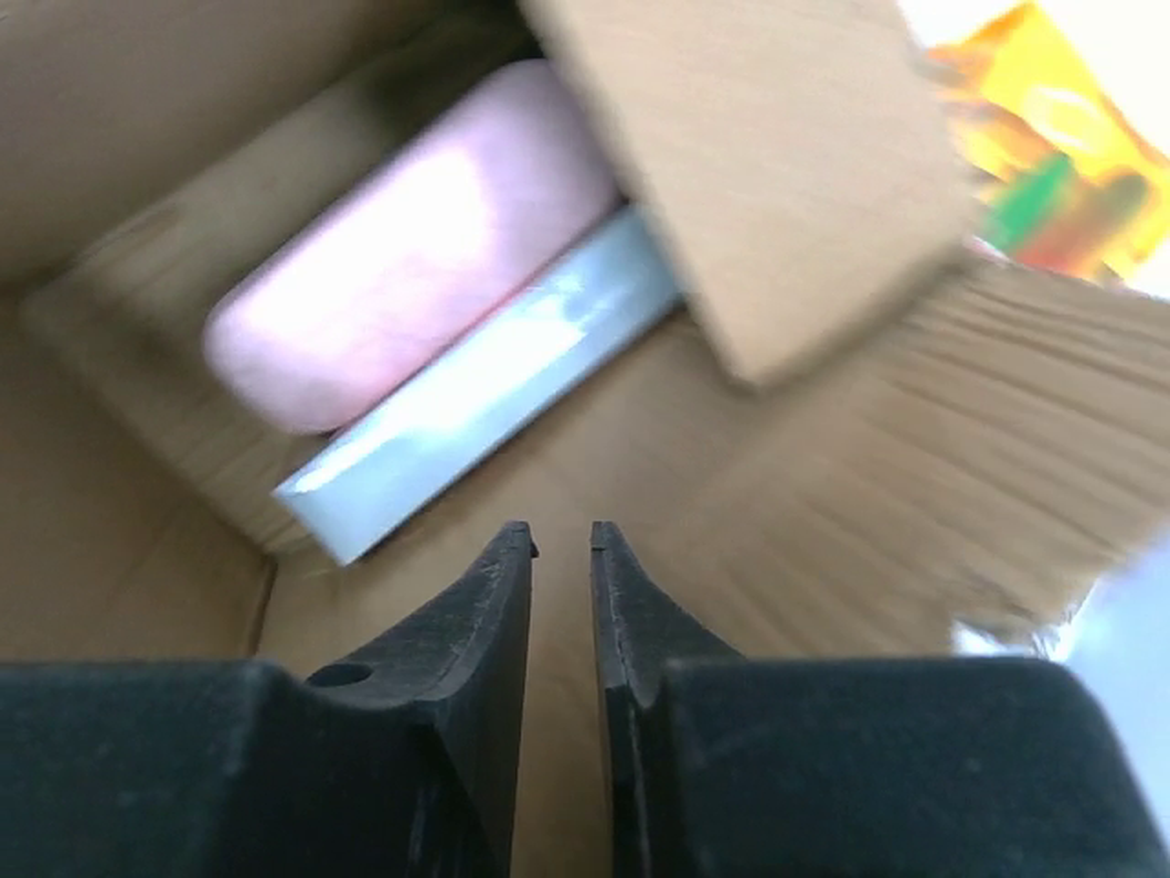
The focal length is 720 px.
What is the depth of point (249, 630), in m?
0.25
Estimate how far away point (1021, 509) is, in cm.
13.3
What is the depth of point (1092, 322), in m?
0.15
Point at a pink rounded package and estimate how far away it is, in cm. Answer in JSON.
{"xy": [494, 192], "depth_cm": 22.9}
